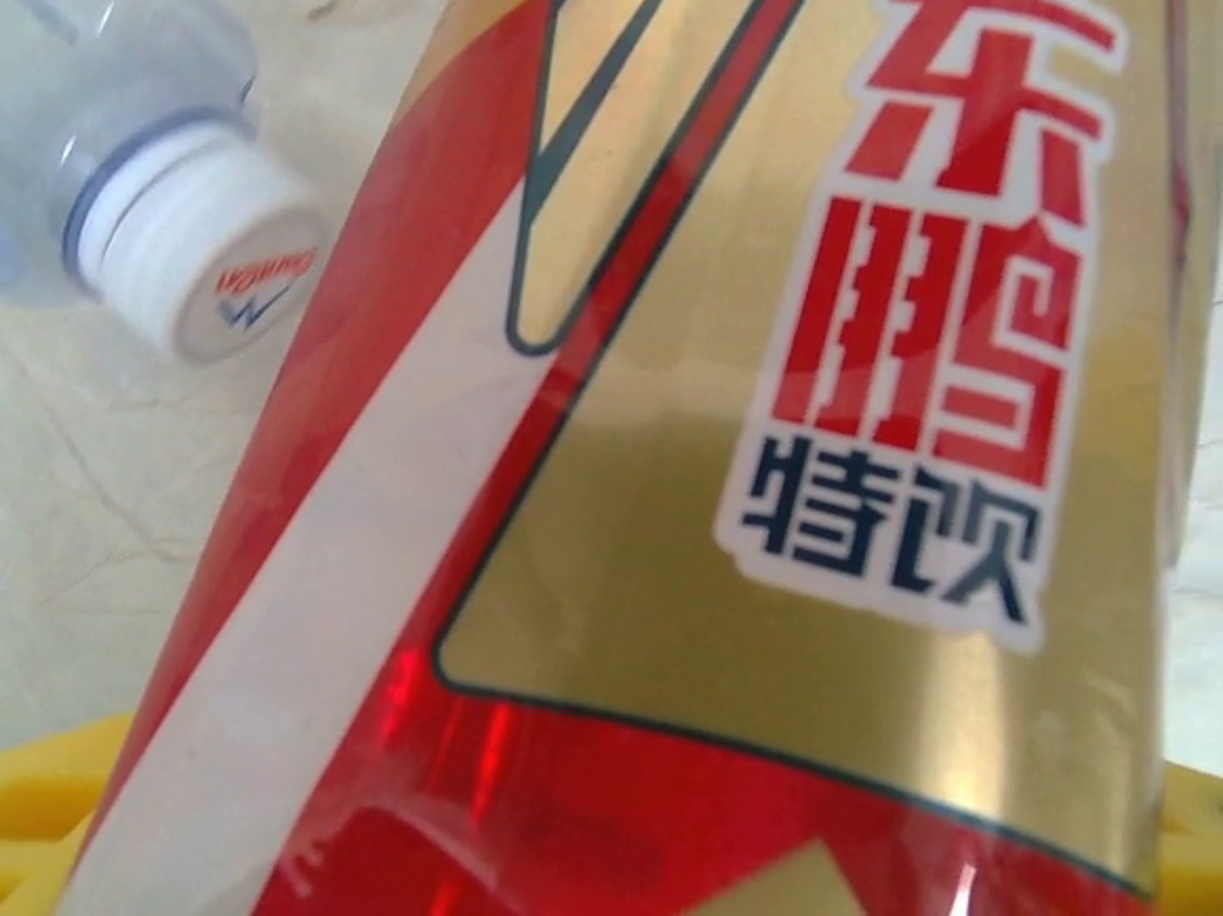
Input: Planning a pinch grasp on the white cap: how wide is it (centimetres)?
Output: Around 3.1 centimetres, I'd say.
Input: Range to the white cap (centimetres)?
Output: The depth is 10.6 centimetres.
